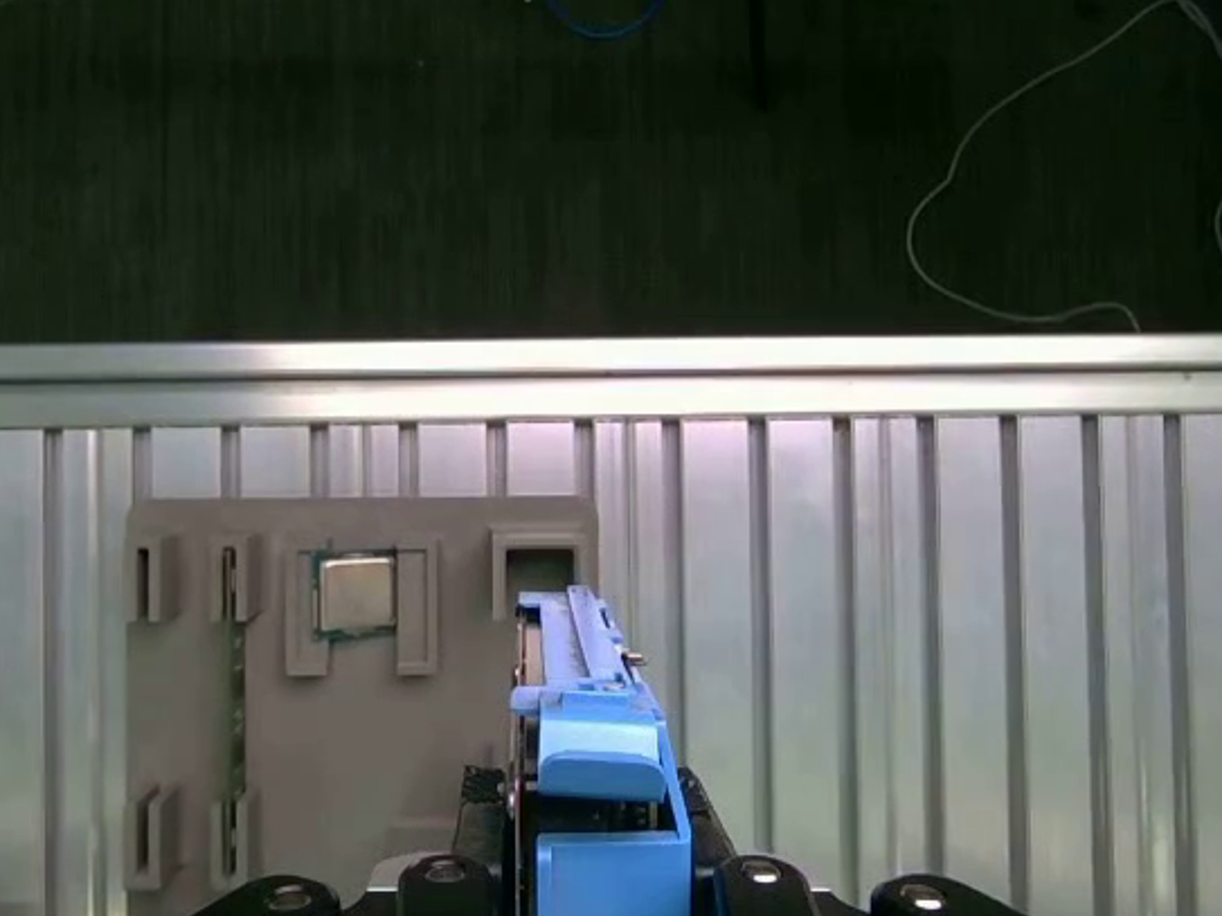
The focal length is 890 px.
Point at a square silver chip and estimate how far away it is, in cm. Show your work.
Position in the image: (356, 584)
Endpoints: (356, 557), (356, 633)
Span in the image = 633 - 557 = 76 px
Real span ≈ 3.3 cm
Depth = focal length × real span / span in the image = 890 × 3.3 / 76 = 38.6 cm
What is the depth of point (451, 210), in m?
1.218
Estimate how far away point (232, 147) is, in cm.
120.9
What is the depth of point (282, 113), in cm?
121.3
